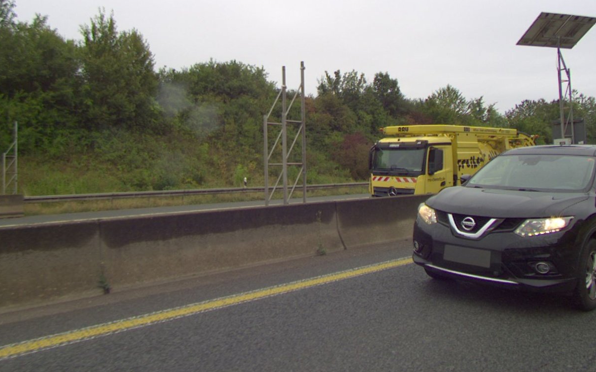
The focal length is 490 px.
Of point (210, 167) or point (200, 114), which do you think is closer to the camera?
point (210, 167)

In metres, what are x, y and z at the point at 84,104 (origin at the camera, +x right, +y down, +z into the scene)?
(-13.66, -5.01, 30.56)

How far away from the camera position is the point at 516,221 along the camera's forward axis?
5.08 m

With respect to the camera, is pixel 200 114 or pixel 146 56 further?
pixel 200 114

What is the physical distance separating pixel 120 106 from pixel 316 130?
18261 millimetres

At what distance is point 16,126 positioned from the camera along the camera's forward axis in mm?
22415

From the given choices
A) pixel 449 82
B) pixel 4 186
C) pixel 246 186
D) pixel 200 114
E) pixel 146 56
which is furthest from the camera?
pixel 449 82

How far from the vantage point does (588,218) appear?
4919 millimetres

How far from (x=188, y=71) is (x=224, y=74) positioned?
408 centimetres

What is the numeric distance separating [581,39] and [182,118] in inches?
1062

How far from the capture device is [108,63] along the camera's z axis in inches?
1252

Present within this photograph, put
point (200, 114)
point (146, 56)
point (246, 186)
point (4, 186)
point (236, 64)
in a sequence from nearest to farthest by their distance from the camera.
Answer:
point (4, 186) → point (246, 186) → point (146, 56) → point (200, 114) → point (236, 64)

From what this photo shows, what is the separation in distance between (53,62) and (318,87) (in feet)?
93.6

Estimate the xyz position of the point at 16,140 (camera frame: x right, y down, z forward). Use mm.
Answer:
(-15659, -2389, 26527)

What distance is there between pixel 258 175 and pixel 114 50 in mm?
13203

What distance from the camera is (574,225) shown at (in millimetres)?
4920

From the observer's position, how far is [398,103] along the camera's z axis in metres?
56.5

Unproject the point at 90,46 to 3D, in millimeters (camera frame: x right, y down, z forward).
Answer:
(-13977, -9026, 32096)

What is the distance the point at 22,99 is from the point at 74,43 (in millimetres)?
4662

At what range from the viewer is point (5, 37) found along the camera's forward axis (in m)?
26.9

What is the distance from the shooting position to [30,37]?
29.9 metres

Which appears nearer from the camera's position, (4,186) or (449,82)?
(4,186)

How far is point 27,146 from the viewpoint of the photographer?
90.5 ft
